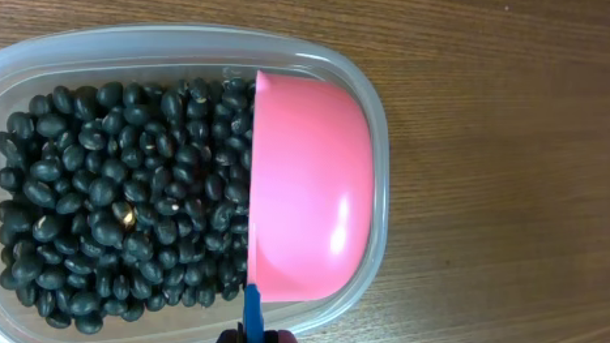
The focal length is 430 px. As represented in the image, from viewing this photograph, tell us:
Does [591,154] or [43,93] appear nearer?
[43,93]

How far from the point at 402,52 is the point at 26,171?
0.213 m

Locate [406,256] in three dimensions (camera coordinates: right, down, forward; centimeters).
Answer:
(6.7, 5.7, 28.7)

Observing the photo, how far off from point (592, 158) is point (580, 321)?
13.9 cm

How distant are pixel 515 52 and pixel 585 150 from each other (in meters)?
0.106

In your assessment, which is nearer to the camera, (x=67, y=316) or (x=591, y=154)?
(x=67, y=316)

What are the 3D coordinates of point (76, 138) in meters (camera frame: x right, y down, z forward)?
(-0.084, -0.012, 0.148)

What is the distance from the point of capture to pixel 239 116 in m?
0.173

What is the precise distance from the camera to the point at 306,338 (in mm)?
261

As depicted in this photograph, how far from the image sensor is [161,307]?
0.537 feet

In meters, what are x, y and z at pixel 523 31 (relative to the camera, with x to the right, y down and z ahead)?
(0.145, -0.093, 0.305)

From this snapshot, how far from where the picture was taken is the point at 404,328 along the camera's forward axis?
0.962ft

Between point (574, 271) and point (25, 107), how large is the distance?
40.0 cm

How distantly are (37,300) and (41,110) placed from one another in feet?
0.226

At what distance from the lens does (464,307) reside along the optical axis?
0.315 metres

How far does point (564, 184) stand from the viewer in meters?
0.343

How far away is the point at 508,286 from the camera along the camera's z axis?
0.332 meters

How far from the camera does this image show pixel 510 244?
1.071 feet

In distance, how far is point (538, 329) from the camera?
353 mm

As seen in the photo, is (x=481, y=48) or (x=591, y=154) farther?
(x=591, y=154)

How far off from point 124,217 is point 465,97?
231mm

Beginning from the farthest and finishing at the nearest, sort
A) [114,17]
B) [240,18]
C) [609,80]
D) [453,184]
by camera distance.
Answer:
1. [609,80]
2. [453,184]
3. [240,18]
4. [114,17]

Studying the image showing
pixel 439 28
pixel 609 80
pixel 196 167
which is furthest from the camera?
pixel 609 80
